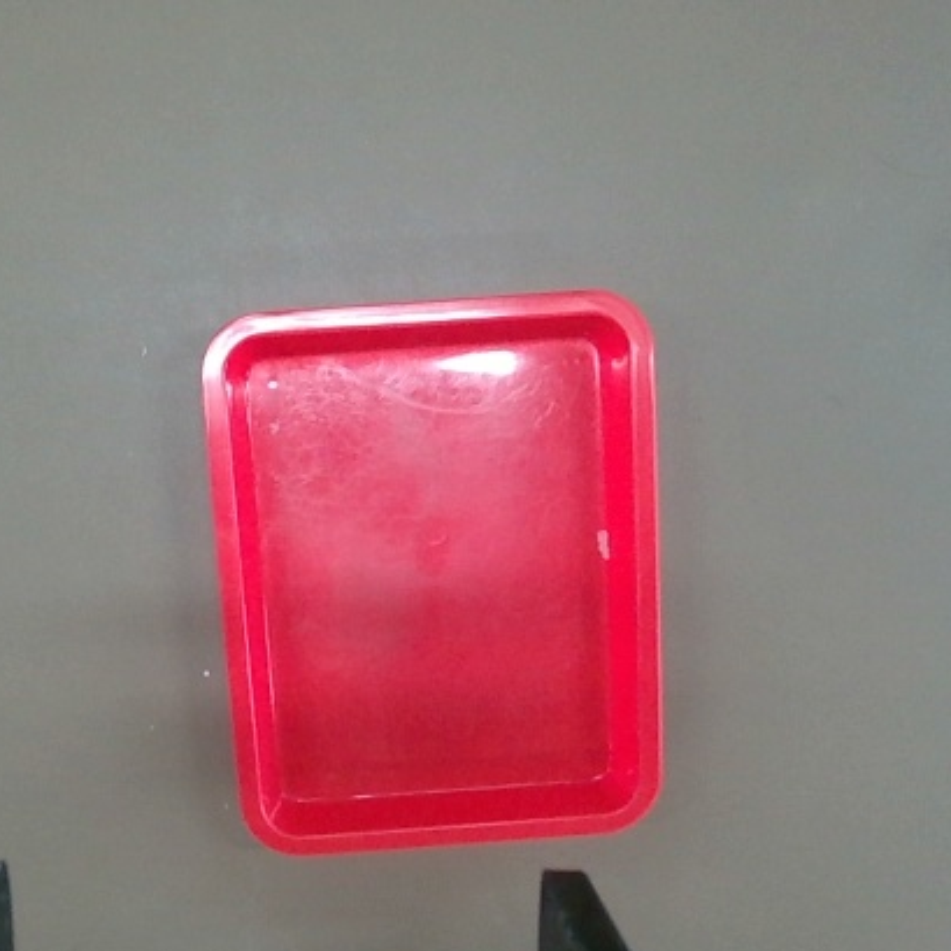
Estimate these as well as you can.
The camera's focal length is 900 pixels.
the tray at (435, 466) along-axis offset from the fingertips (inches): 15.9
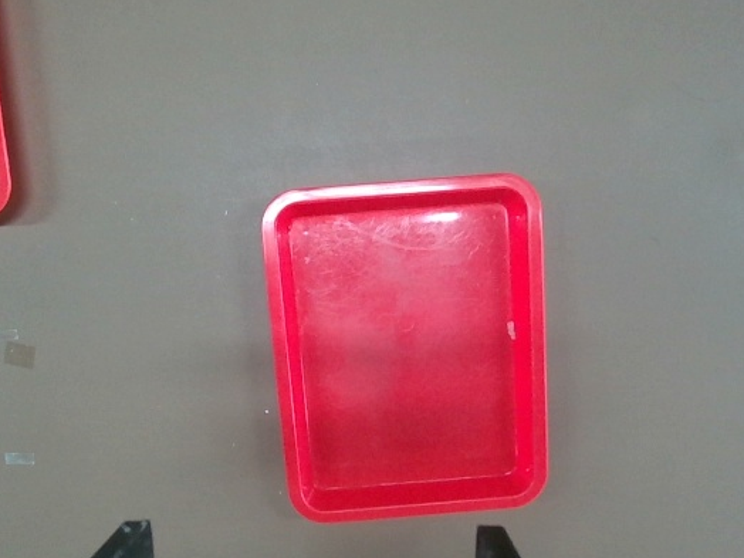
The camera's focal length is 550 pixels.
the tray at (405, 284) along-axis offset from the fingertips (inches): 15.6
